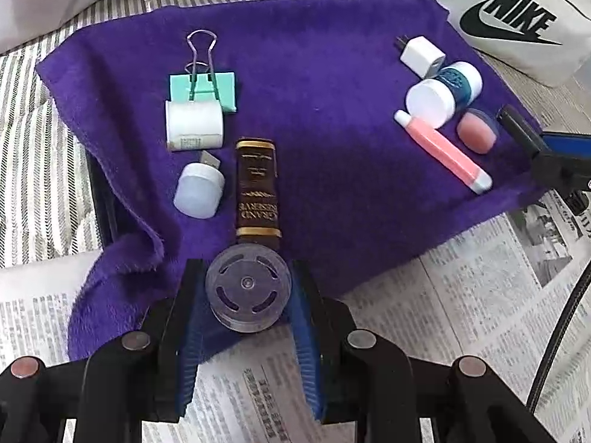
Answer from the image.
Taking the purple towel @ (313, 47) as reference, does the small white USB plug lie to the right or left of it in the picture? Left
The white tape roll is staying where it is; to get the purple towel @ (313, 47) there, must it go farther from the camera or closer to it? Closer
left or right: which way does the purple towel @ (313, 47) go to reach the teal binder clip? Left
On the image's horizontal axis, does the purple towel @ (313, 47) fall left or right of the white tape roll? Right
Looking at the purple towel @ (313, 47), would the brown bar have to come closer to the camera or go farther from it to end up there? Farther
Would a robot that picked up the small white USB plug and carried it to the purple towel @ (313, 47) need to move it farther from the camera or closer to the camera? Farther
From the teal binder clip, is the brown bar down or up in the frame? Down
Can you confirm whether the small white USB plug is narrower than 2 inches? Yes
